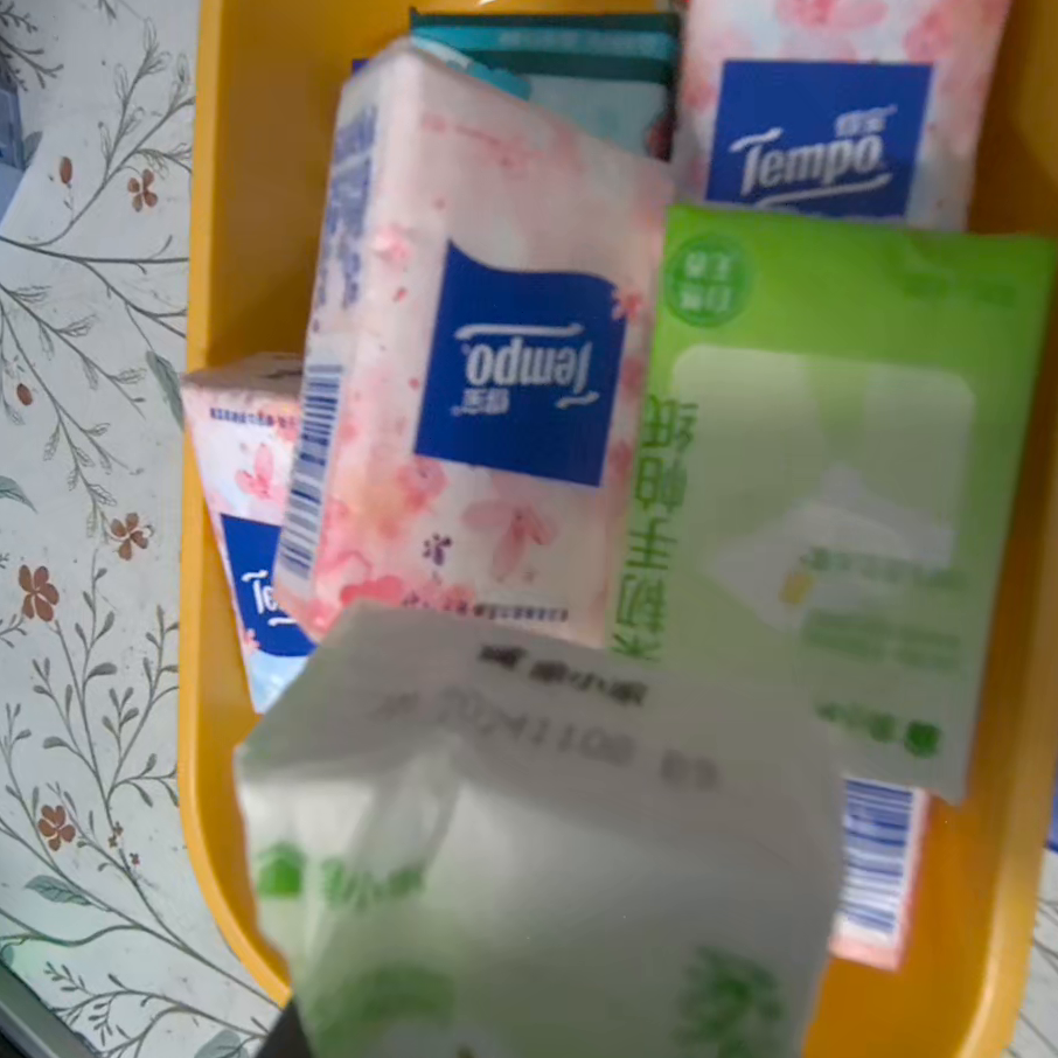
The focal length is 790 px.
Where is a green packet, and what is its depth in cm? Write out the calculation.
Pixel: (843, 342)
Opposite edges: (638, 457), (1009, 522)
Span in pixels = √((1009 − 638)² + (522 − 457)²) = 377 px
Actual span ≈ 5.0 cm
Distance = focal length × actual span / span in pixels = 790 × 5.0 / 377 = 10.5 cm
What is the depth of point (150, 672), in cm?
25.6
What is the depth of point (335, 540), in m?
0.11
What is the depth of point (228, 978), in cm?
25.4
